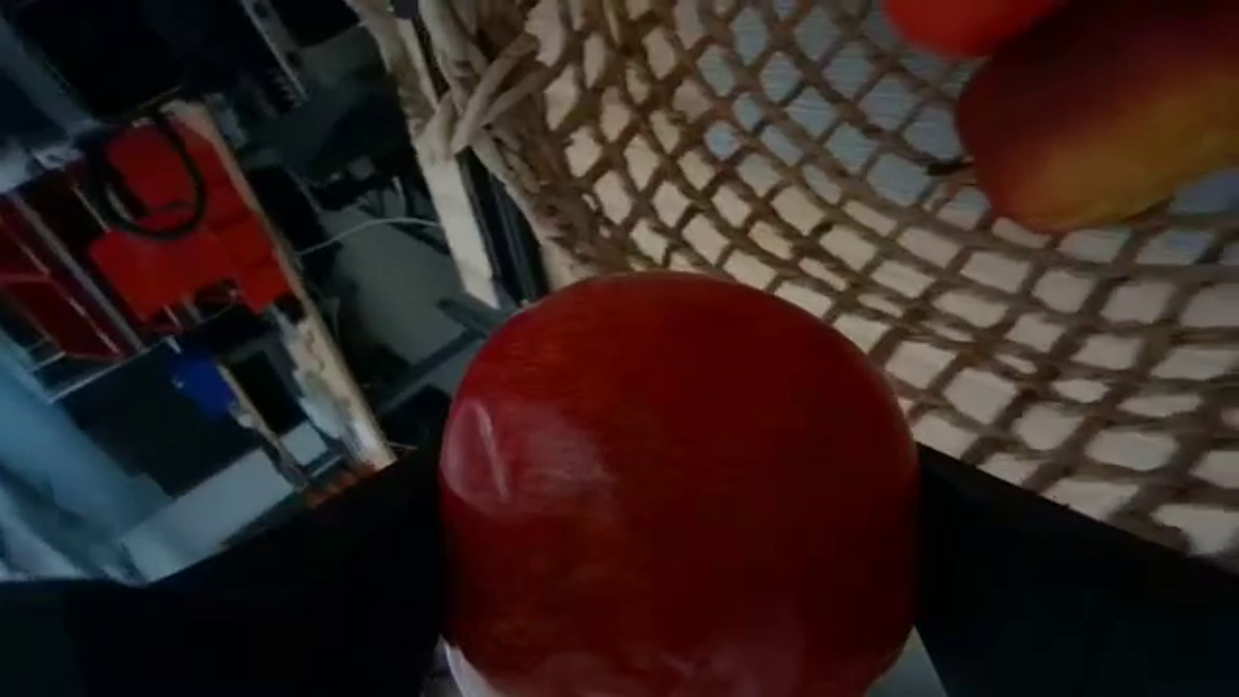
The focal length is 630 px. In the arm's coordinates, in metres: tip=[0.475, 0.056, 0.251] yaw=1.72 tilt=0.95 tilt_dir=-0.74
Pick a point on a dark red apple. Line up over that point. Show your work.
Dark red apple: pixel (678, 471)
Spot straight below the gripper: (1102, 93)
Gap right in the picture ≈ 0.010 m (measured in the arm's xy plane; from this camera angle, the point appears left of the landing spot)
Gap up in the picture ≈ 0.029 m (measured in the arm's xy plane; from this camera angle, the point appears below the landing spot)
Picture right, in the arm's axes = (cos(yaw), sin(yaw)) = (cos(1.72), sin(1.72)) = (-0.149, 0.989)
Picture up, in the arm's axes = (-sin(yaw), cos(yaw)) = (-0.989, -0.149)
Move = gap right * picture right + gap up * picture up = 0.010 * (-0.149, 0.989) + 0.029 * (-0.989, -0.149) = (-0.030, 0.006) m
New position = tip + move = (0.475, 0.056) + (-0.030, 0.006) = (0.445, 0.062) m
Length of the move = sqrt((-0.030)^2 + 0.006^2) = 0.031 m
Lined up to begin with (within 0.02 m)? 0.031 >= 0.02, so no
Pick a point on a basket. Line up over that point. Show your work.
Basket: pixel (711, 136)
Spot straight below the gripper: (1102, 93)
Gap right in the picture ≈ -0.123 m
Gap up in the picture ≈ -0.055 m
Picture right, in the arm's axes = (cos(yaw), sin(yaw)) = (cos(1.72), sin(1.72)) = (-0.149, 0.989)
Picture up, in the arm's axes = (-sin(yaw), cos(yaw)) = (-0.989, -0.149)
Move = gap right * picture right + gap up * picture up = -0.123 * (-0.149, 0.989) + (-0.055) * (-0.989, -0.149) = (0.073, -0.113) m
New position = tip + move = (0.475, 0.056) + (0.073, -0.113) = (0.548, -0.057) m
Length of the move = sqrt(0.073^2 + (-0.113)^2) = 0.135 m
Lined up to begin with (within 0.02 m)? 0.135 >= 0.02, so no
